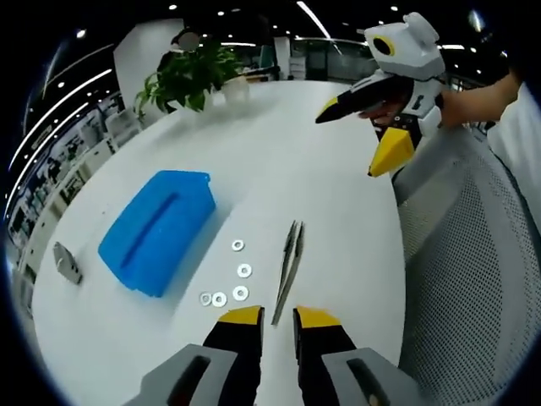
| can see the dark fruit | No |
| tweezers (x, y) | (288, 262) |
